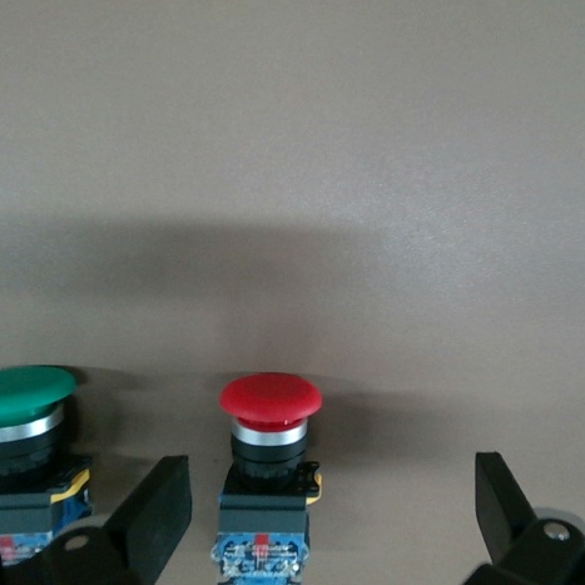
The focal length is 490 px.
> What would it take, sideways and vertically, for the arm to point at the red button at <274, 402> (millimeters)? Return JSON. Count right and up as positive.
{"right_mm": -23, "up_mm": 14}
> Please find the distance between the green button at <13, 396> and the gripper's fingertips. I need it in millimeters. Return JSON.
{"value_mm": 117}
